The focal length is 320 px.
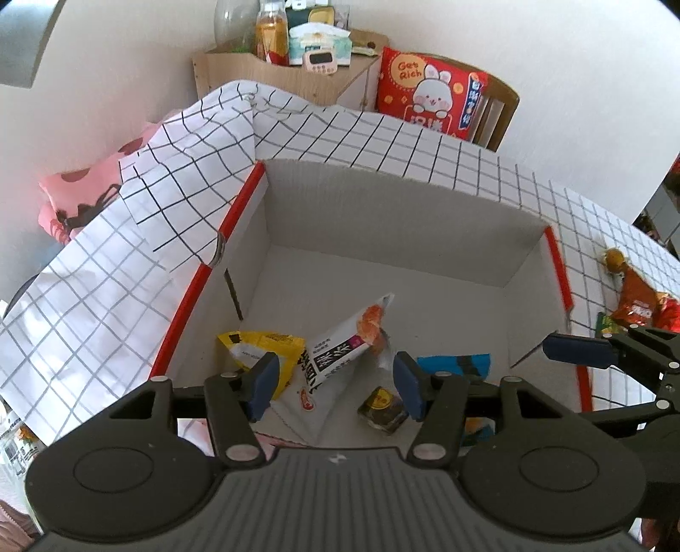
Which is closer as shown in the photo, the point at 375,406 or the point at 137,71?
the point at 375,406

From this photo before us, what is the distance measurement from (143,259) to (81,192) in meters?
0.204

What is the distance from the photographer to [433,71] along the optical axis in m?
0.787

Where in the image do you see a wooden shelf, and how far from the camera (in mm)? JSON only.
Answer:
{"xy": [280, 76], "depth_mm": 513}

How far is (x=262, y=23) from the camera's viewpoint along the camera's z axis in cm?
44.9

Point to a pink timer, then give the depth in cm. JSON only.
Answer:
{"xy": [317, 59], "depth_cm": 55.7}

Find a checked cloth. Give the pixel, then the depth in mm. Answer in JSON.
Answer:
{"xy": [382, 139], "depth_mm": 485}

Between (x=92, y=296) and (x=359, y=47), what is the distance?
0.919 meters

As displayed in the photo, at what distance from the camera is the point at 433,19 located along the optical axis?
0.730m

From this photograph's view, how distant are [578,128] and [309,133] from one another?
1027mm

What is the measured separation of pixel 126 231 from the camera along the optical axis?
1.035 feet

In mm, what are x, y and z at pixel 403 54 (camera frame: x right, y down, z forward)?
(205, -707, 784)

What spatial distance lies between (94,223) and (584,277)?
0.648 m

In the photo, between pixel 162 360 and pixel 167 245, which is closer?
pixel 162 360

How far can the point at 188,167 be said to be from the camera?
1.233 feet

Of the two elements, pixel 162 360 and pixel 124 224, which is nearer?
pixel 162 360

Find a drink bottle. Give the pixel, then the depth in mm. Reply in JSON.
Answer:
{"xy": [270, 32], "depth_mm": 462}

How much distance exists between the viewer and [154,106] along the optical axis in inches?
19.38

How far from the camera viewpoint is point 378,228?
0.296m

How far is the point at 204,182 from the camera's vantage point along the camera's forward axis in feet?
1.244

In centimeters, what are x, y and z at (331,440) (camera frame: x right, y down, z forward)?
(-0.4, 12.3, 22.7)
